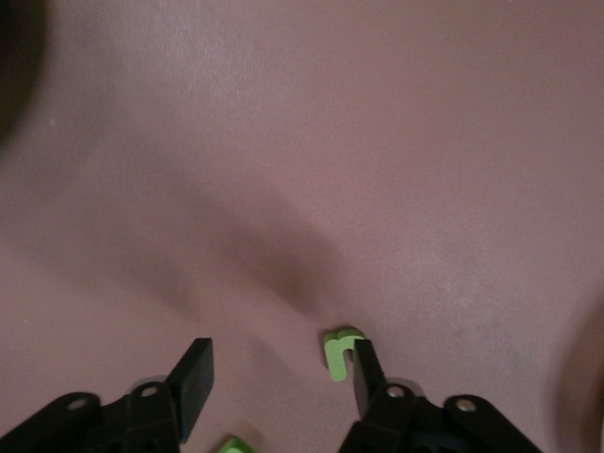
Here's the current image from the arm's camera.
Q: Estimate the distance from the camera to the point at <463, 50>.
A: About 17.4 cm.
Q: What distance separates the point at <39, 67> from the camera?
A: About 17.6 cm.
Q: In this picture, how far from the camera is the point at <248, 323>?
A: About 19.5 cm.
Q: how far away is the point at <173, 361> from the camera in this shot
A: About 19.8 cm.
